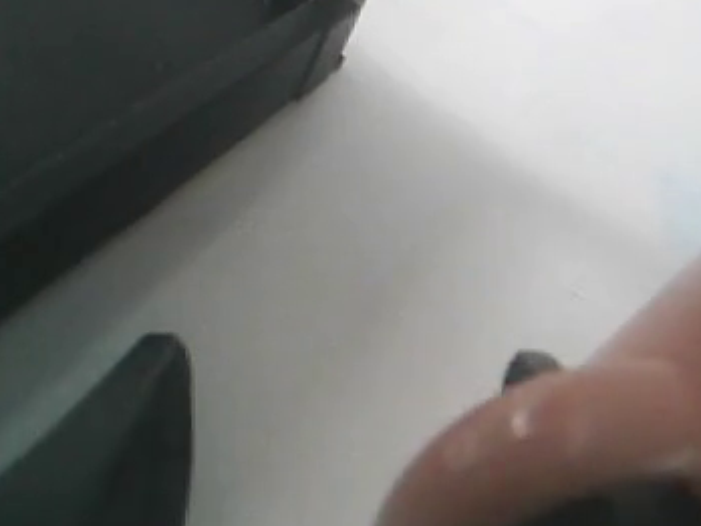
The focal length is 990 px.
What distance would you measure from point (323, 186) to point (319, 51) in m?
0.029

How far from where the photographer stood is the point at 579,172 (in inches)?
9.26

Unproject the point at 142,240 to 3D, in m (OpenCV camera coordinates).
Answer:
(-0.037, -0.004, 0.178)

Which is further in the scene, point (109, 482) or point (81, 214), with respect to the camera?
point (81, 214)

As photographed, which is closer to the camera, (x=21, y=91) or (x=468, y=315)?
(x=21, y=91)

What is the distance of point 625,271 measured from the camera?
217mm

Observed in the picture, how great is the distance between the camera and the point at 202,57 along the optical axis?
190mm

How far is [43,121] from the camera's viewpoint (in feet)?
0.551

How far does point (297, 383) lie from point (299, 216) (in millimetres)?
38

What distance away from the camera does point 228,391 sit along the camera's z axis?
10.4 centimetres

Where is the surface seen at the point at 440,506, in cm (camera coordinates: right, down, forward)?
(0.8, 2.2, 9.2)

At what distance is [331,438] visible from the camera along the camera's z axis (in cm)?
16.6

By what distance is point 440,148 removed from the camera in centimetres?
22.3

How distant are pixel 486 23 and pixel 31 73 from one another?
0.134 m

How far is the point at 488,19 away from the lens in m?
0.267

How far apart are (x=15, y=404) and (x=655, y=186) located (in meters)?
0.159

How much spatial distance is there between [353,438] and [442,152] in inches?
3.14

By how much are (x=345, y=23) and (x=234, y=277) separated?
6.4 cm

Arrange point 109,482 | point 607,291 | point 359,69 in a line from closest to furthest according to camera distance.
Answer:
point 109,482 < point 607,291 < point 359,69

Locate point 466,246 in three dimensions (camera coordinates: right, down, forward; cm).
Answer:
(2.4, -0.3, 20.5)

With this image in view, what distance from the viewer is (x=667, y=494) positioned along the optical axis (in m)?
0.089

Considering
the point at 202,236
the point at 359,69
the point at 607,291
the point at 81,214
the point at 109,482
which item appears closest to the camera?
the point at 109,482
